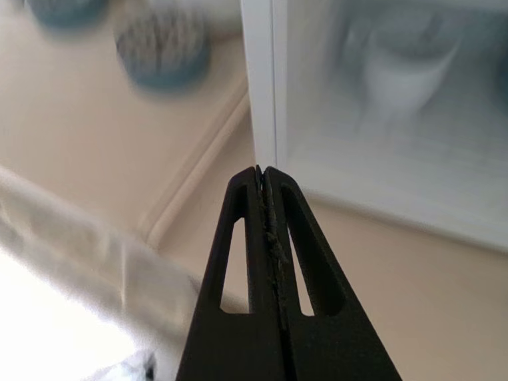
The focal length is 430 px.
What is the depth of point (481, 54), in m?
0.457
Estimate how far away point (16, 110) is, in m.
0.633
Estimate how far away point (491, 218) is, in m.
0.385
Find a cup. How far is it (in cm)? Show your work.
Location: (414, 39)
Edges: (377, 117), (429, 11)
Size in the image = sqrt((429 - 377)^2 + (117 - 11)^2) = 118 px
Actual size: about 12.4 cm
Depth = focal length * actual size / size in the image = 430 * 12.4 / 118 = 45.2 cm
